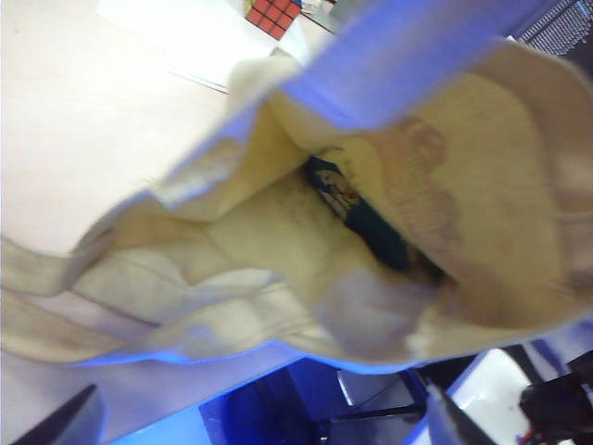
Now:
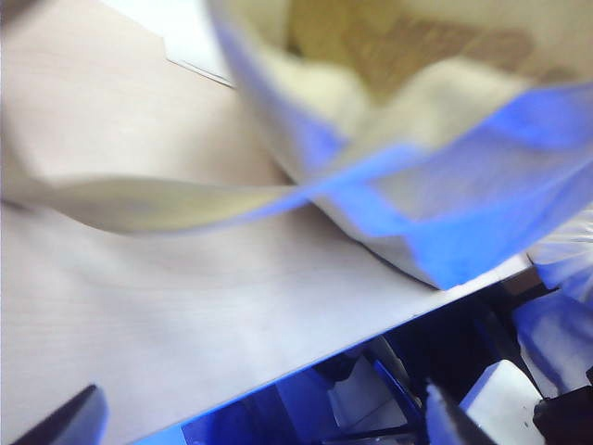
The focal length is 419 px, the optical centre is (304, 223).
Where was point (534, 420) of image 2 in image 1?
[521, 404]
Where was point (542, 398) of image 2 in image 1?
[531, 383]
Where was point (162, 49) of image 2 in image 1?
[166, 61]
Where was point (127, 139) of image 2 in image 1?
[134, 153]
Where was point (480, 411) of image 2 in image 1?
[467, 394]
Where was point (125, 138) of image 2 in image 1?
[132, 153]
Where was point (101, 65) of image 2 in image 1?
[109, 83]
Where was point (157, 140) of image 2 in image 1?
[161, 152]
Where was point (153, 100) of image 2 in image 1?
[157, 114]
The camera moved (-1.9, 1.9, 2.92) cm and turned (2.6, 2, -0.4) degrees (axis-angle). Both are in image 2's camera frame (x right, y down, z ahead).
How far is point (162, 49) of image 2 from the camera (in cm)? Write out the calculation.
Match in image 1: (166, 61)
Lens distortion: small
Corrected for the turn = (166, 61) rotated by (-2.6, -2, 0.4) degrees = (153, 80)
Disparity in y = 80 - 49 = 31 px
Pixels from centre = 80 - 223 = -143 px
Depth = (focal length · move down - pixels from centre · move ahead) / disparity = (419 · 1.9 - (-143) · 2.92) / 31 = (796.1 - (-417.56)) / 31 = 1213.66 / 31 = 39.2 cm
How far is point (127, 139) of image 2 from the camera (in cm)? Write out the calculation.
Match in image 1: (134, 153)
Lens distortion: small
Corrected for the turn = (134, 153) rotated by (-2.6, -2, 0.4) degrees = (118, 170)
Disparity in y = 170 - 139 = 31 px
Pixels from centre = 170 - 223 = -53 px
Depth = (focal length · move down - pixels from centre · move ahead) / disparity = (419 · 1.9 - (-53) · 2.92) / 31 = (796.1 - (-154.76)) / 31 = 950.86 / 31 = 30.7 cm
